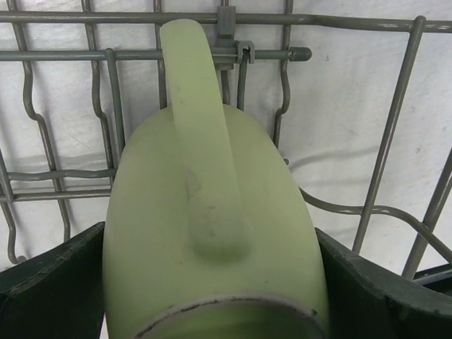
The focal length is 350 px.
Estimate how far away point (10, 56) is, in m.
0.15
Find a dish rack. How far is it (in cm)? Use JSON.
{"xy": [235, 52], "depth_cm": 15.7}
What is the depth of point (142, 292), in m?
0.09
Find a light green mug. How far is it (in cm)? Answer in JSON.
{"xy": [214, 284], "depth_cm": 8.3}
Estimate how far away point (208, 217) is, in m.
0.09
